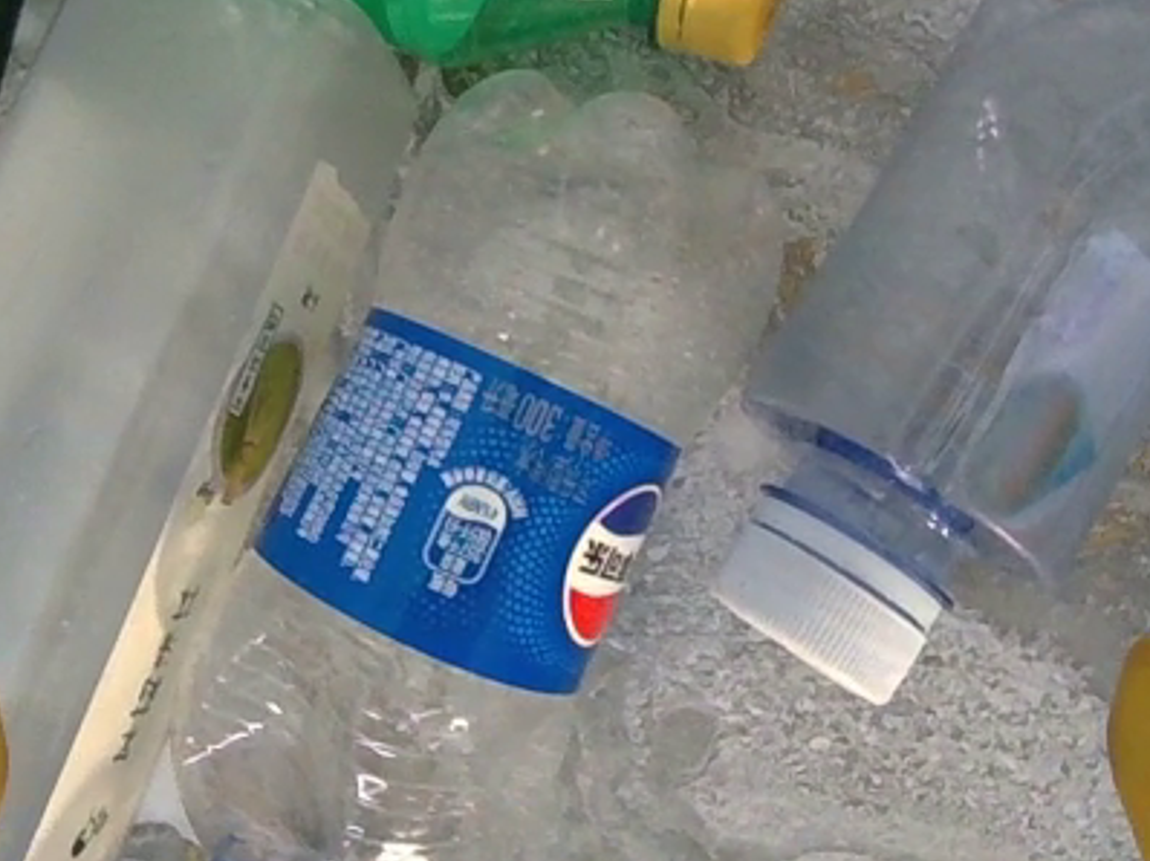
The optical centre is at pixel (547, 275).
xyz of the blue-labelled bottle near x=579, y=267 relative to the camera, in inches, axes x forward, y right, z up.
(6.4, 0.2, 0.0)
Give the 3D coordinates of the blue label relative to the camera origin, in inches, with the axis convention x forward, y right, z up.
(6.1, -0.4, -1.2)
